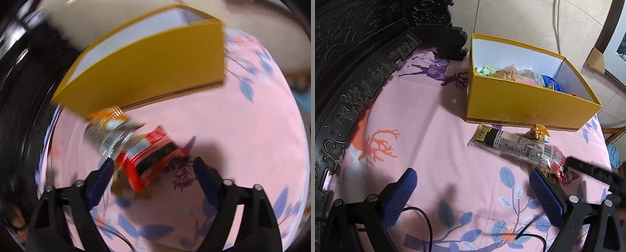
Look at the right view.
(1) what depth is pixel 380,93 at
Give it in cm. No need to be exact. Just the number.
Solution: 30
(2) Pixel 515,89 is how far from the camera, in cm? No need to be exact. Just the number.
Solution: 22
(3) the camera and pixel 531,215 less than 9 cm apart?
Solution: no
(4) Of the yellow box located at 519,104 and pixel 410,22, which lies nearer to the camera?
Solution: yellow box located at 519,104
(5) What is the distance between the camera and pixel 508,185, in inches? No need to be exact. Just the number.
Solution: 9
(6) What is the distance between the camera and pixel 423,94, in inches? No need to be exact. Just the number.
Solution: 13
